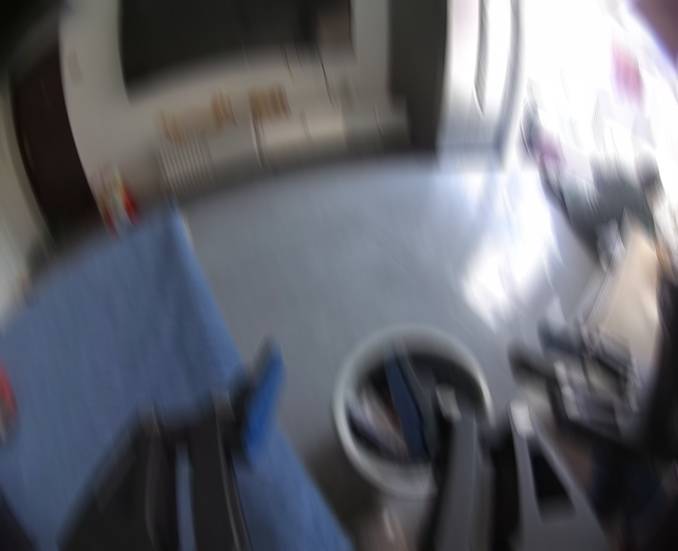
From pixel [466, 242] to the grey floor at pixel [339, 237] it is 56.0 cm.
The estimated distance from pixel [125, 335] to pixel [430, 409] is 25.8 cm.
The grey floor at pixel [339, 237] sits 104.5 cm from the camera.
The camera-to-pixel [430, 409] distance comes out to 7.3 cm.
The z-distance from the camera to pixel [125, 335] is 18.7 cm.
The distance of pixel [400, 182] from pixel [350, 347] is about 111.1 cm.
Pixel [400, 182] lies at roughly 142.1 cm from the camera.
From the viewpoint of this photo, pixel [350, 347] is 70.0 cm away.
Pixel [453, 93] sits 132.5 cm from the camera.
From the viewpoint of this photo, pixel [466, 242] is 102.9 cm away.
